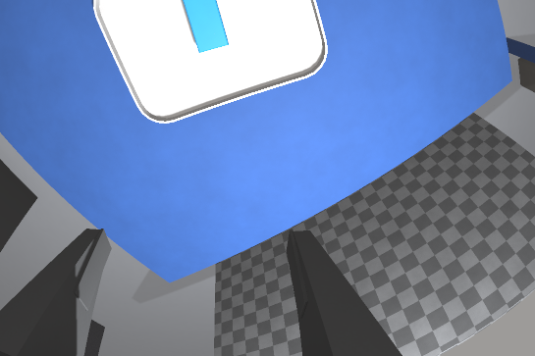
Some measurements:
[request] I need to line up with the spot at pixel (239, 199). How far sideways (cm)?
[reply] Right 2.7cm.
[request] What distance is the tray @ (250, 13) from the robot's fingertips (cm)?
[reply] About 28.0cm.
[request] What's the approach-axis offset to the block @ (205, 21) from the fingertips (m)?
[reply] About 0.242m.
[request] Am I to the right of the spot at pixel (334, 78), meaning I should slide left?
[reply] Nope.
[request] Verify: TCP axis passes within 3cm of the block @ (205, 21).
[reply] Nope.
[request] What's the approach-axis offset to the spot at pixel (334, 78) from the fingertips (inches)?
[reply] About 10.8in.
